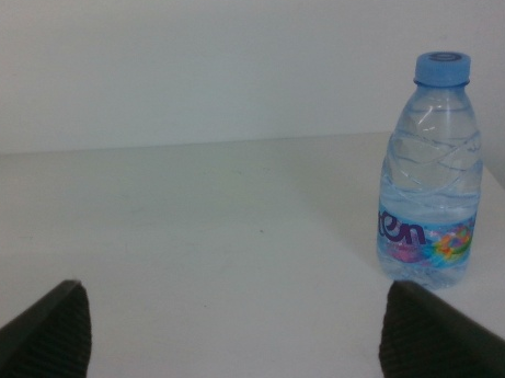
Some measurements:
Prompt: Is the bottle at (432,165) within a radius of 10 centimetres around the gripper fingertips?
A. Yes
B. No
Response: B

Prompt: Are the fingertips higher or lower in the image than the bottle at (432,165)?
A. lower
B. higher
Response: A

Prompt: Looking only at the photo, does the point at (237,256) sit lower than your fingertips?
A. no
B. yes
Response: A

